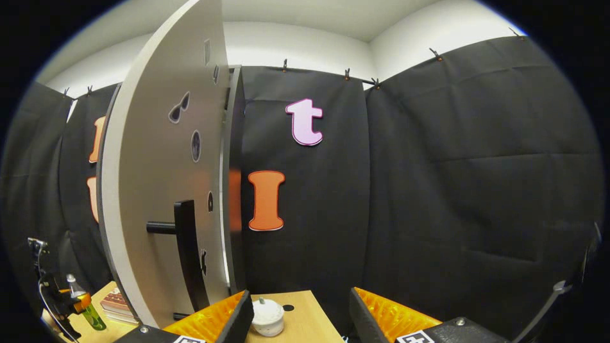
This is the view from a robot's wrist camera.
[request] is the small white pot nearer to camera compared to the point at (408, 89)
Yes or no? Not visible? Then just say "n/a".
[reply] yes
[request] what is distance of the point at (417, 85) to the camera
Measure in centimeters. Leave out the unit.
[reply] 29.8
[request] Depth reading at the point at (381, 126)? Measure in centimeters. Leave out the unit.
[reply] 39.1
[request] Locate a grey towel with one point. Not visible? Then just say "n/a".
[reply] n/a
